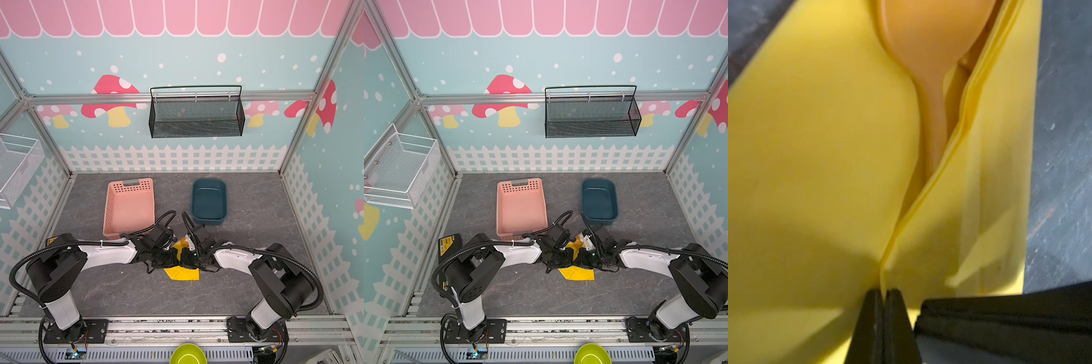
Looking through the camera, the spoon @ [939, 7] is about 6.8 centimetres away.
Relative to the camera, the surface at [738, 54] sits at a depth of 5.1 centimetres.
In camera coordinates, the surface at [1052, 65] has a depth of 13.1 centimetres.
From the camera's viewpoint, the closer of the surface at [912, 273] and the surface at [755, 280] is the surface at [755, 280].
The real-world distance between the spoon @ [939, 7] and the surface at [912, 273] is approximately 8.3 centimetres.
